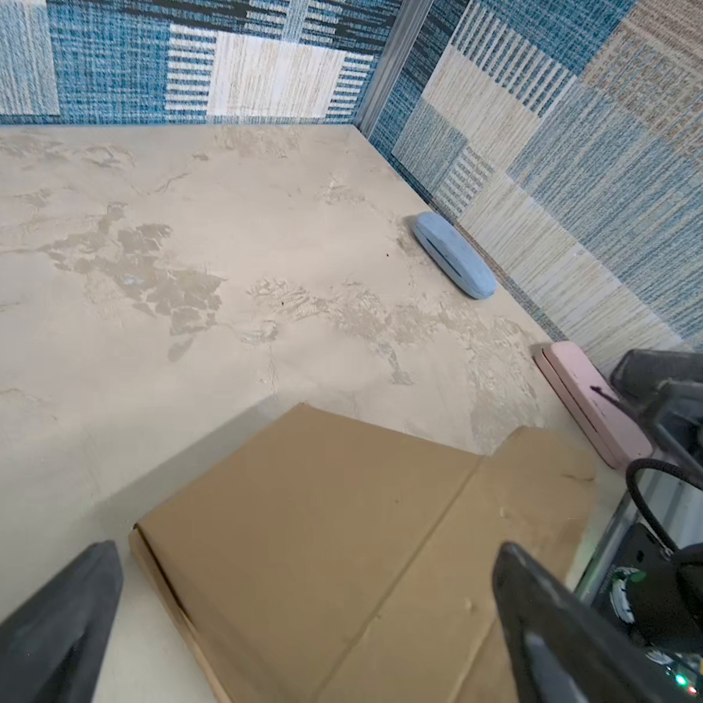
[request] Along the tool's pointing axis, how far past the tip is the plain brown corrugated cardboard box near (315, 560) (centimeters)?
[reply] 6.0cm.
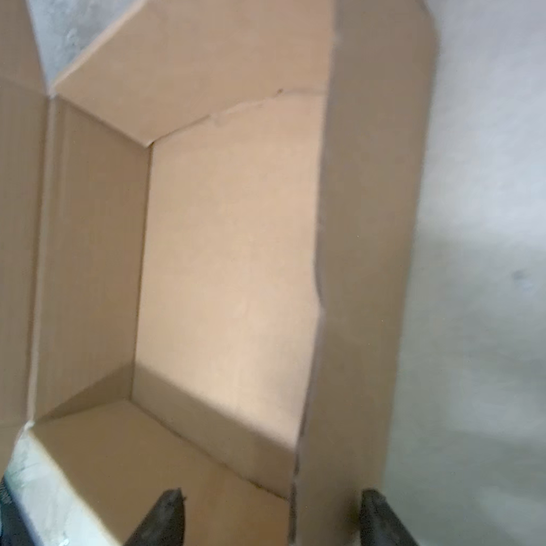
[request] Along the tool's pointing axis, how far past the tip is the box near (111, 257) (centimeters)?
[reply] 12.1cm.
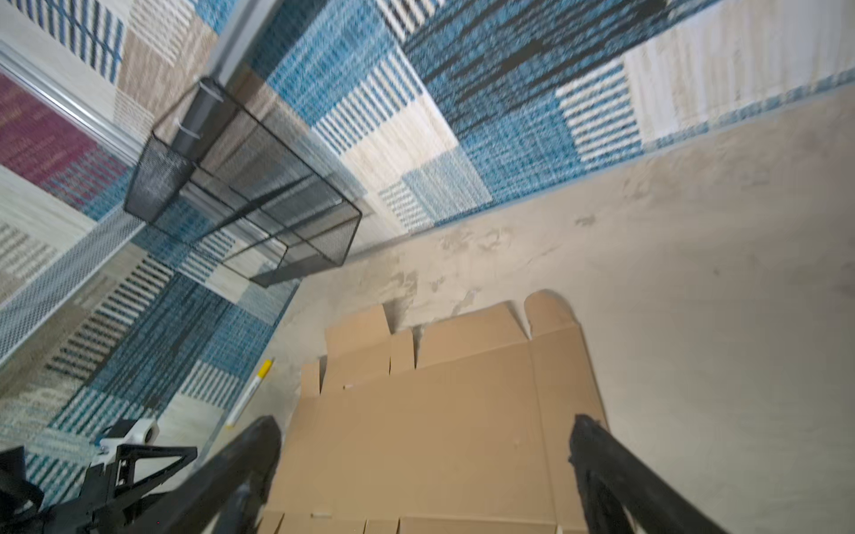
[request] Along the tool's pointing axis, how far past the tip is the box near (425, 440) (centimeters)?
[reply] 15.0cm.
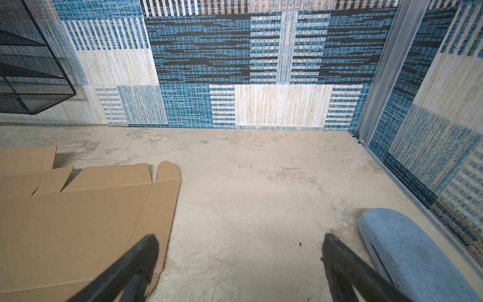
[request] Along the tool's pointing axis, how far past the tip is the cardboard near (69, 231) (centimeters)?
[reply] 10.4cm.
